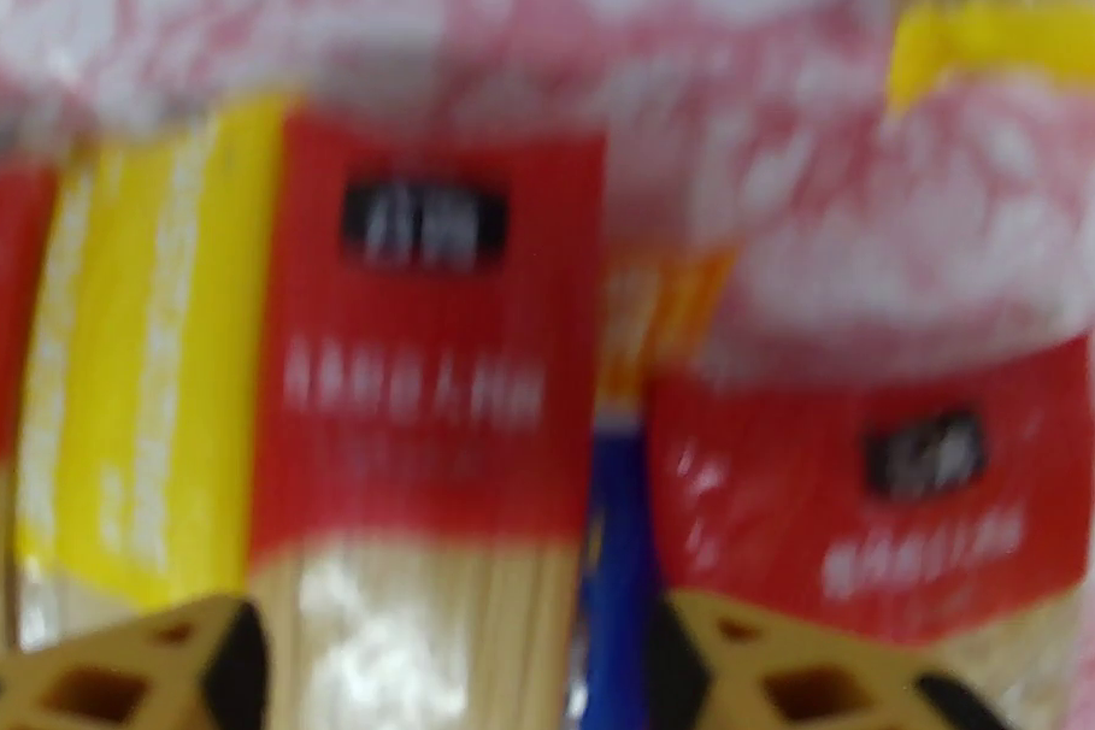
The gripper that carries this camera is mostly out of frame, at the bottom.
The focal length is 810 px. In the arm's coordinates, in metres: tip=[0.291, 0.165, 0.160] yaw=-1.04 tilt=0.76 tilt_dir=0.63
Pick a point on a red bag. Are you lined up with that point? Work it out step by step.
Red bag: pixel (878, 486)
Going straight down, the gripper lands at: (505, 569)
Gap right in the image ≈ 0.103 m
Gap up in the image ≈ 0.012 m
Image right, in the arm's axes = (cos(yaw), sin(yaw)) = (cos(-1.04), sin(-1.04)) = (0.506, -0.862)
Image up, in the arm's axes = (-sin(yaw), cos(yaw)) = (0.862, 0.506)
Move = gap right × image right + gap up × image up = 0.103 × (0.506, -0.862) + 0.012 × (0.862, 0.506) = (0.062, -0.083) m
Goal = tip + move = (0.291, 0.165) + (0.062, -0.083) = (0.353, 0.082) m
Length of the move = √(0.062² + (-0.083)²) = 0.104 m
Lined up (within 0.02 m)? 0.104 ≥ 0.02, so no
